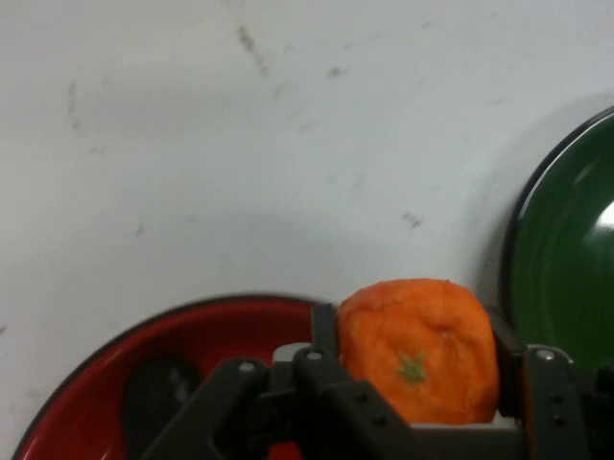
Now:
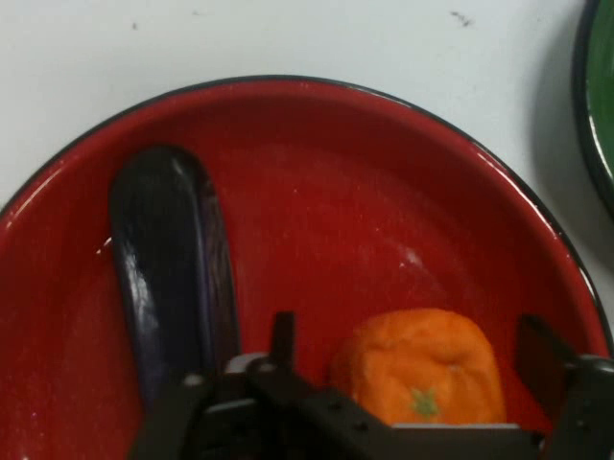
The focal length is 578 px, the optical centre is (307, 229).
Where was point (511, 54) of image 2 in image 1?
[453, 249]
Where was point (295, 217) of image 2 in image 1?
hidden
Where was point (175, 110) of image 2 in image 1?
[177, 324]
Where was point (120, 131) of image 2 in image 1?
[134, 343]
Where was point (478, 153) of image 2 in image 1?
hidden
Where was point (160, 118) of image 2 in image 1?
[166, 330]
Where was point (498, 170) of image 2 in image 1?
hidden
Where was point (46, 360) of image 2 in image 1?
out of view
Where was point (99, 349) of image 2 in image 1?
out of view
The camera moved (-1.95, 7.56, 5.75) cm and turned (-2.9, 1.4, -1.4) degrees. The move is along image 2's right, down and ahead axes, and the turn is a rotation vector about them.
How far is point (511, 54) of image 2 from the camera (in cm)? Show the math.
Same point in image 1: (453, 249)
Lens distortion: small
With the camera's turn undone = (453, 249) rotated by (2.9, -1.4, 1.4) degrees = (438, 223)
Parallax in y = 223 - 54 = 169 px
Pixels from centre = 223 - 229 = -6 px
Depth = (focal length * move down - pixels from centre * move ahead) / parallax = (578 * 7.56 - (-6) * 5.75) / 169 = (4369.68 - (-34.5)) / 169 = 4404.18 / 169 = 26.1 cm
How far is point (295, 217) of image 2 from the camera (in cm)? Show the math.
Same point in image 1: hidden, so can't triangulate
Depth: about 25.0 cm
